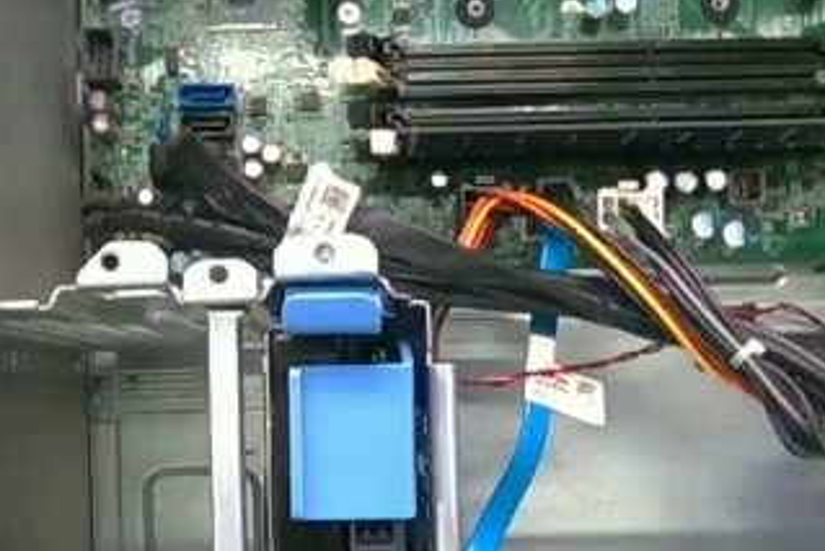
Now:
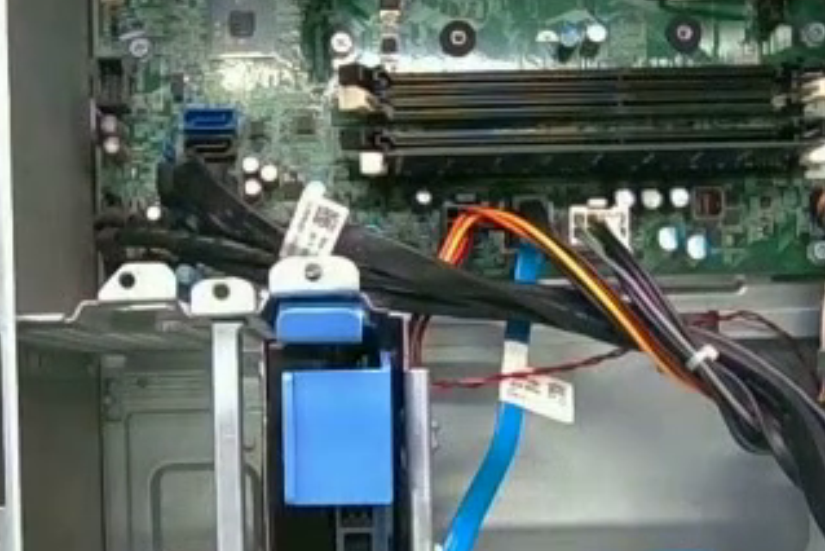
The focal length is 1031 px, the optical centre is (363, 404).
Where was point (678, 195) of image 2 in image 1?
[715, 177]
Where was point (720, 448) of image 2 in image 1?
[761, 452]
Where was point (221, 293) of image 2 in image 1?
[218, 277]
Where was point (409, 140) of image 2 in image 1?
[424, 118]
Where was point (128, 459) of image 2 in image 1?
[118, 463]
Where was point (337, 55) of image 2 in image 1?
[345, 26]
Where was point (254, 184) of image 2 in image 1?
[255, 166]
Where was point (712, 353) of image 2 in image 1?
[758, 348]
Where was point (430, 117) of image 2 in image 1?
[446, 93]
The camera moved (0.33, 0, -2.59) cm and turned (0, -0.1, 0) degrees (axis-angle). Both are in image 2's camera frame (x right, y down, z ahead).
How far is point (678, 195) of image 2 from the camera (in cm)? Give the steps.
Same point in image 1: (715, 177)
Lens distortion: small
With the camera's turn undone = (715, 177) rotated by (0, 0.1, 0) degrees = (717, 177)
Shift in x = 717 - 678 = 39 px
Pixels from centre = 717 - 363 = 354 px
Depth = (focal length · move right - pixels from centre · move ahead) / shift = (1031 · 0.33 - 354 · (-2.59)) / 39 = (340.23 - (-916.86)) / 39 = 1257.09 / 39 = 32.2 cm
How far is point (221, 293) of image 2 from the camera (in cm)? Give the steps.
Same point in image 1: (218, 277)
Lens distortion: small
With the camera's turn undone = (218, 277) rotated by (0, 0.1, 0) degrees = (220, 277)
Shift in y = 277 - 293 = -16 px
Pixels from centre = 277 - 404 = -127 px
Depth = (focal length · move down - pixels from centre · move ahead) / shift = (1031 · 0 - (-127) · (-2.59)) / (-16) = (0 - 328.93) / (-16) = -328.93 / (-16) = 20.6 cm
